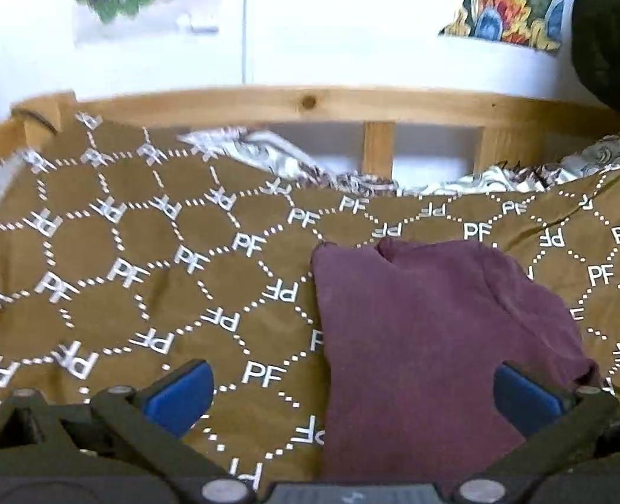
Input: So how far away from us is the point at (283, 256) in this picture (m)? Number only.
Output: 0.474
Input: Let me know the depth of the brown bedspread at (125, 285). (in m) Number only.
Output: 0.376
Input: Judge whether the point at (299, 142) lies more than 0.36 meters away from the camera.
Output: yes
Input: Quick one: depth of the point at (45, 408) (m)? Number only.
Output: 0.080
Input: Can you tell me whether the point at (259, 402) or the point at (209, 269) is closer to the camera?
Output: point at (259, 402)
Input: I wonder if the point at (33, 16) is further away from the camera than the point at (284, 234).
Output: yes
Input: Distance of the point at (209, 269) relative to the brown bedspread at (125, 285) (m)? Number only.
Output: 0.094
